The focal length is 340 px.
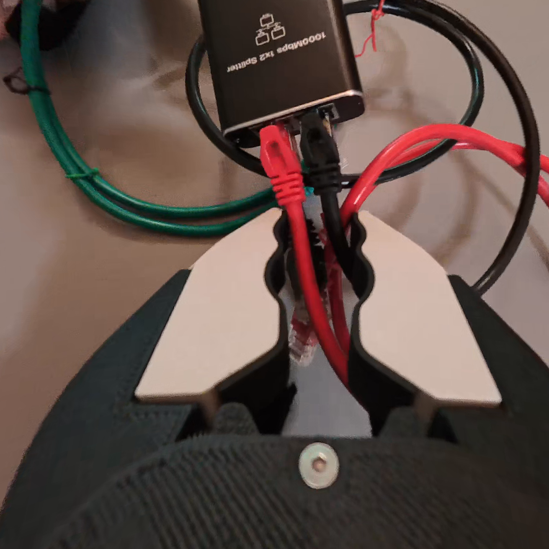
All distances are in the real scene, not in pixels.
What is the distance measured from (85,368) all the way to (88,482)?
2.3 cm

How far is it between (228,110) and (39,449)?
0.105m

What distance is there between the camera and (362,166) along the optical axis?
0.188 m

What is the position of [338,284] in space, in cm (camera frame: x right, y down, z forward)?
(2.6, 0.3, 13.1)

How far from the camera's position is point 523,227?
0.133m

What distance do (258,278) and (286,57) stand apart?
3.13 inches

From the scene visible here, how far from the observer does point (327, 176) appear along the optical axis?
0.113 metres

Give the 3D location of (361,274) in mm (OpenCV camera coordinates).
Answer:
(27, 0, 102)

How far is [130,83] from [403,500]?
0.809 ft

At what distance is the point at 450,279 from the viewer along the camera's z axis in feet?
0.289

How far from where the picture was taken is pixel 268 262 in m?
0.100

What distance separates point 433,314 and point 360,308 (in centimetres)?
1.8

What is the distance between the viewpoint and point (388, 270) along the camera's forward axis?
0.306ft

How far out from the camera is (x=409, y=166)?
141mm

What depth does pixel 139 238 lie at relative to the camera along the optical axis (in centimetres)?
19.9

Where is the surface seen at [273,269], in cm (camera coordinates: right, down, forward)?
(0.1, -0.2, 10.0)

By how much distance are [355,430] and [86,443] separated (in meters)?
0.138

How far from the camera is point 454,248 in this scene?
17.7cm
